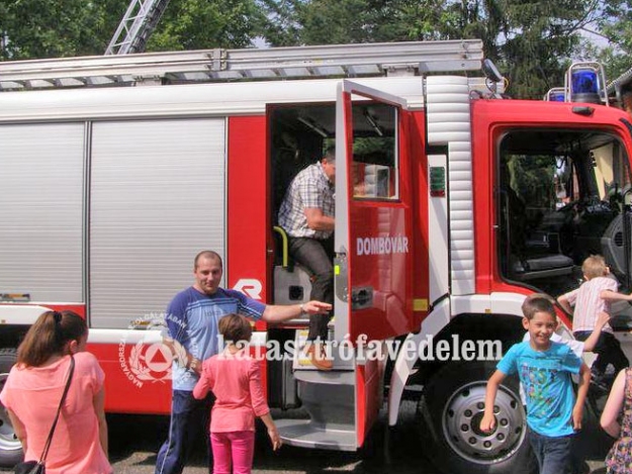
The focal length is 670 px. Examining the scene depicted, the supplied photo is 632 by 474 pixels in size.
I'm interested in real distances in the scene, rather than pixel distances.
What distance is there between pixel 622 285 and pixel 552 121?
133cm

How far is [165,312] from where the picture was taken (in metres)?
4.54

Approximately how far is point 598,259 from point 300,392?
2.37m

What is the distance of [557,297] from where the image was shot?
5211 mm

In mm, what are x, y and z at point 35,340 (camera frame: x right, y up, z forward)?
(-1296, -477, 3077)

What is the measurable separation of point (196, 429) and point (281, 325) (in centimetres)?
101

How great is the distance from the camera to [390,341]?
4.81 m

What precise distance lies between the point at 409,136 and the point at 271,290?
1533 mm

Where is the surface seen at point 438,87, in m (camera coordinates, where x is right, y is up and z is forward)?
(0.90, 1.10, 4.89)

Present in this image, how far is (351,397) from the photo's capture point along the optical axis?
184 inches

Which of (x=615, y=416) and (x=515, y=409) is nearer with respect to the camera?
(x=615, y=416)

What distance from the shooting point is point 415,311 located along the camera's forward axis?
4947 mm

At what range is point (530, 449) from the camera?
4.78 meters

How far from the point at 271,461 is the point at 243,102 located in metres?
2.96

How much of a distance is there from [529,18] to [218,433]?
67.1 ft

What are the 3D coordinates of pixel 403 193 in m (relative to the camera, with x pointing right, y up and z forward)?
(0.64, 0.31, 4.82)

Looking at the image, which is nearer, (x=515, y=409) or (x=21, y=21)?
(x=515, y=409)

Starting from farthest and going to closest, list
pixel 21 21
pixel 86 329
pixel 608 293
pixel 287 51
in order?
pixel 21 21
pixel 287 51
pixel 608 293
pixel 86 329

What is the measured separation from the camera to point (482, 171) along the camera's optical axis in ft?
16.1

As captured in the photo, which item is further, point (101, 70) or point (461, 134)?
point (101, 70)

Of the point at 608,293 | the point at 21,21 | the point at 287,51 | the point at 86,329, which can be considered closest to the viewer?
the point at 86,329

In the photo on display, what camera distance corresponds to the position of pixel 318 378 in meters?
4.73

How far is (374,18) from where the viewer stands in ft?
87.1
